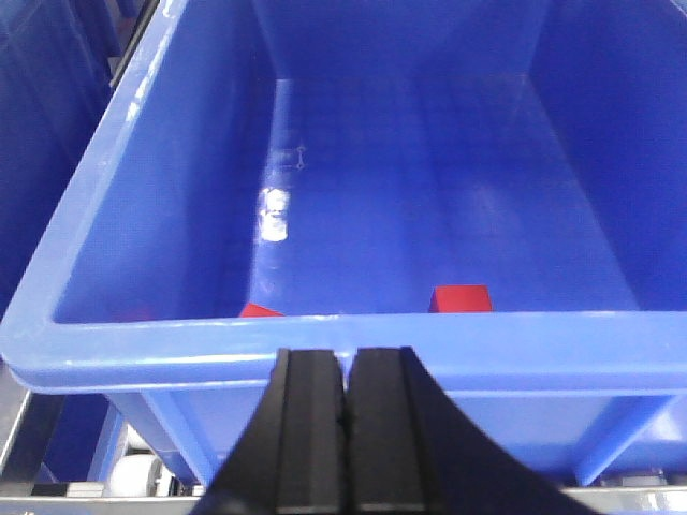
The estimated depth of the spot at pixel (601,226) from the camera is 43.6 cm.
The 3D distance between the spot at pixel (239,474) and the spot at pixel (450,168) comes to 44.7 cm.
The spot at pixel (601,226) and the spot at pixel (282,361) sit about 39.9 cm from each other.
